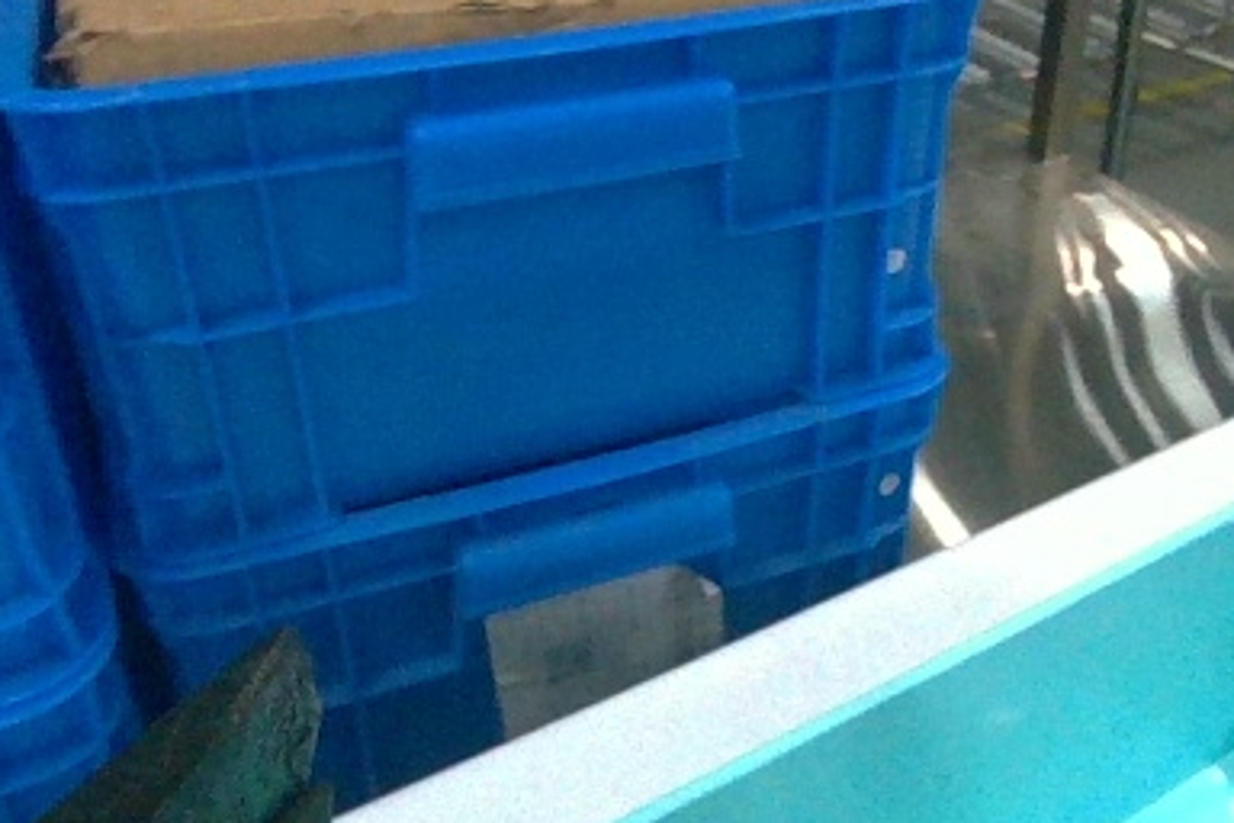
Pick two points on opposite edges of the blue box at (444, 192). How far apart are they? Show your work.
Physical span ~ 29.9 cm
Edges: (39, 228), (942, 148)
Span in the image = sqrt((942 - 39)**2 + (228 - 148)**2) = 907 px
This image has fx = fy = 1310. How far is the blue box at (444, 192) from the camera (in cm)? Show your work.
Distance = focal length * physical span / span in the image = 1310 * 29.9 / 907 = 43.2 cm
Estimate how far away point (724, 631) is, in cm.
53.9
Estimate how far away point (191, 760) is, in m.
0.081
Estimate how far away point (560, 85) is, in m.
0.395
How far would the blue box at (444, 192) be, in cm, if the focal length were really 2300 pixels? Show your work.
Distance = focal length * physical span / span in the image = 2300 * 29.9 / 907 = 75.8 cm
